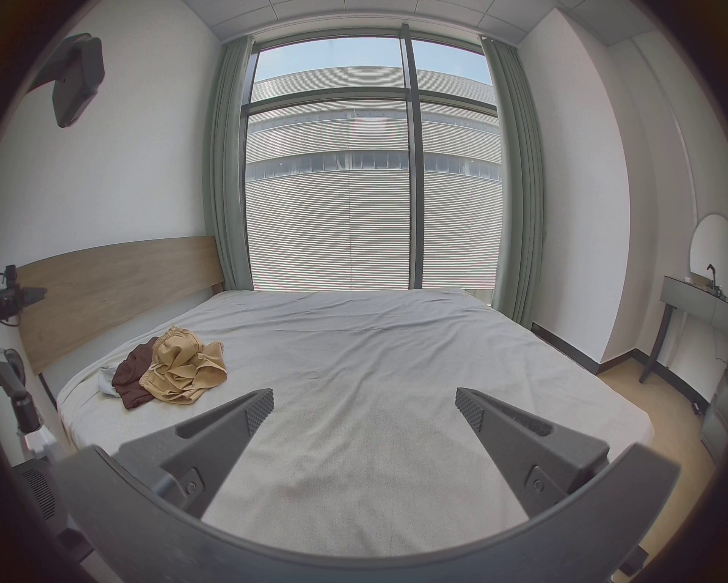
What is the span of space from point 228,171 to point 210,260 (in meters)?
0.710

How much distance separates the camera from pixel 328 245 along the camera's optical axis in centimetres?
155.4

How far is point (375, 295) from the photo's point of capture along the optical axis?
4.379ft

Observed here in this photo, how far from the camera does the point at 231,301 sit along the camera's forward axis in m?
1.204

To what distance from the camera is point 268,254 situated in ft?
5.085

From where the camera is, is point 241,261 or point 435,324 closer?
point 435,324

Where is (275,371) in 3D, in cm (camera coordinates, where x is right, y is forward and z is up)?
(-27.3, 55.4, -24.8)

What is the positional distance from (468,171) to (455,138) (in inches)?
11.77

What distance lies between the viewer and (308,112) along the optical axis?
4.179 ft

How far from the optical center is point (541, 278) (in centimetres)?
129.6

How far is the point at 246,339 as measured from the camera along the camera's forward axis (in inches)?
29.00

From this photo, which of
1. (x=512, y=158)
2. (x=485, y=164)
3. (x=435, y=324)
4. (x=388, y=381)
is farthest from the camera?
(x=485, y=164)

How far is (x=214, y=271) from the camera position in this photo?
52.99 inches

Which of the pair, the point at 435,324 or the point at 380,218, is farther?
the point at 380,218

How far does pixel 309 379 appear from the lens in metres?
0.526

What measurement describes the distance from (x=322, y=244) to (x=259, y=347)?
104.9 centimetres

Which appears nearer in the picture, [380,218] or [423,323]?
[423,323]

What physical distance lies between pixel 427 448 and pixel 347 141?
1.855m

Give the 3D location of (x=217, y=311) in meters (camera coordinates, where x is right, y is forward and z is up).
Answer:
(-0.879, 1.012, -0.121)

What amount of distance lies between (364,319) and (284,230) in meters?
1.075

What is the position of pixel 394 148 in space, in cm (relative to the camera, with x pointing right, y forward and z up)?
(25.2, 137.1, 116.3)

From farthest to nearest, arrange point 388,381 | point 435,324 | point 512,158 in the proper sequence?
point 512,158 → point 435,324 → point 388,381

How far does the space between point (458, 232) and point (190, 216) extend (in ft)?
6.925
